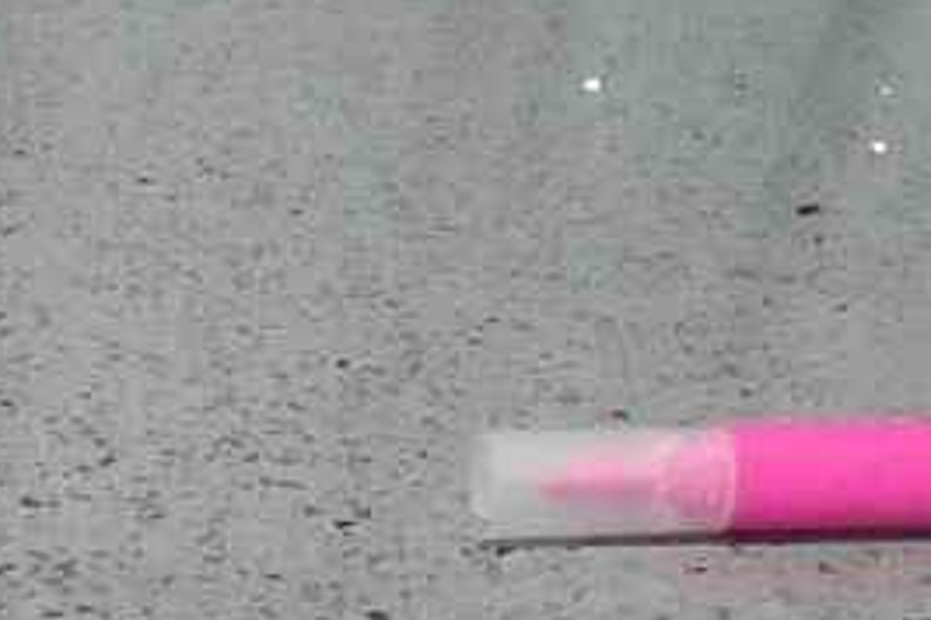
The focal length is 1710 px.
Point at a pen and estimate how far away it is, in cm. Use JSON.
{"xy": [918, 474], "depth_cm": 24.1}
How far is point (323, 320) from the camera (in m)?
0.292
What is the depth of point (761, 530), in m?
0.246
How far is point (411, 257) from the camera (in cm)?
31.6
